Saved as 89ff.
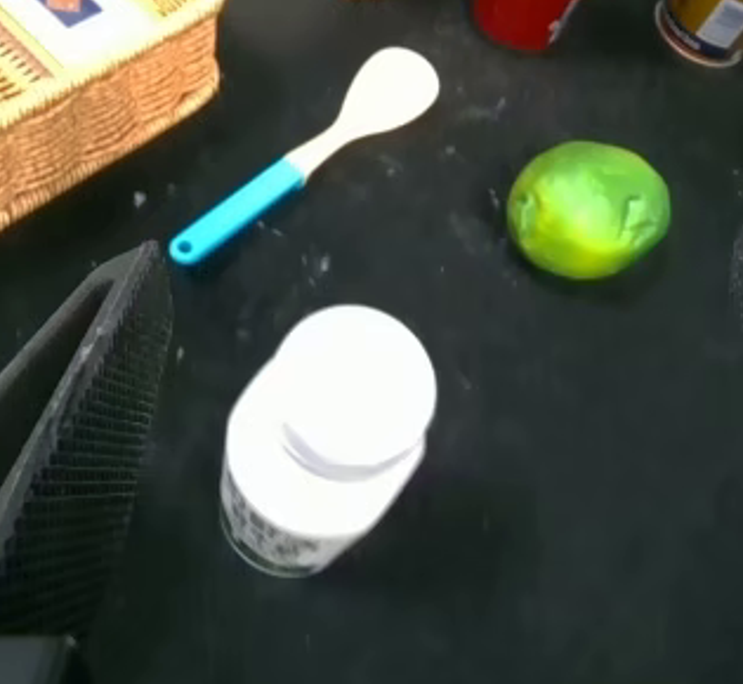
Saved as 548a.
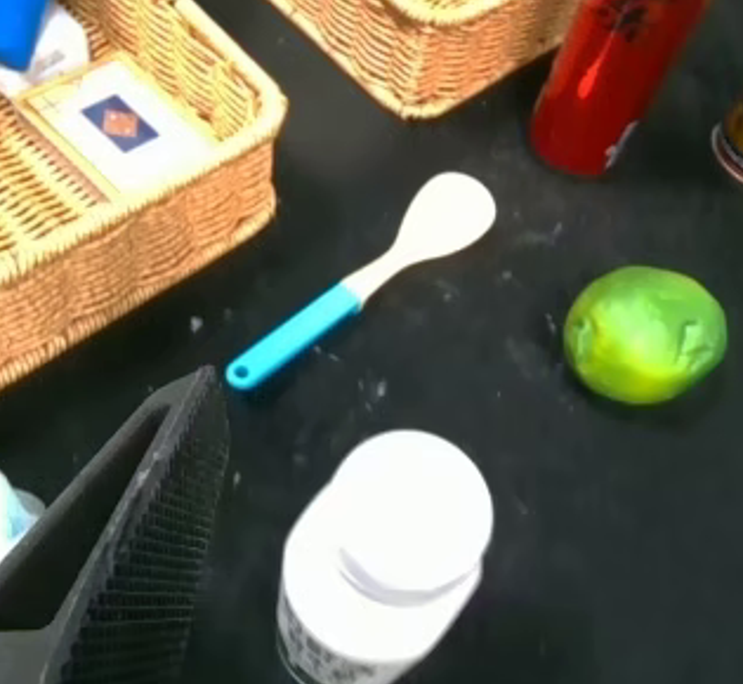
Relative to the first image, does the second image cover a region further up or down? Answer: up
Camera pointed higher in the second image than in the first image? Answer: yes
